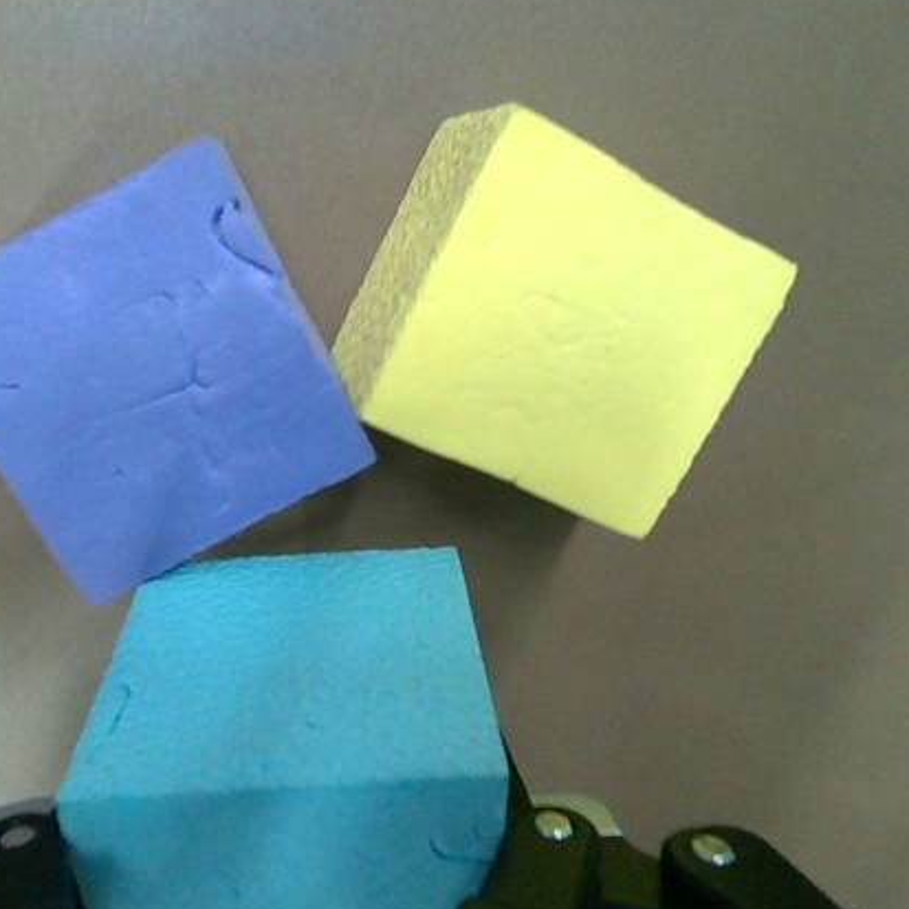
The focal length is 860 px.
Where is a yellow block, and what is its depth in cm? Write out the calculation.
Position in the image: (566, 322)
Edges: (469, 465), (635, 175)
Apparent size = sqrt((635 - 469)^2 + (465 - 175)^2) = 334 px
True size: about 5.7 cm
Depth = focal length * true size / apparent size = 860 * 5.7 / 334 = 14.7 cm
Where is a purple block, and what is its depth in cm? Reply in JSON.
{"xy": [128, 419], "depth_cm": 14.3}
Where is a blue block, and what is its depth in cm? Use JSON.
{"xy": [282, 751], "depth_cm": 11.3}
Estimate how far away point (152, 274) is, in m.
0.14
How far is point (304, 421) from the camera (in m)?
0.15
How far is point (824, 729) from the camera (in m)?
0.26
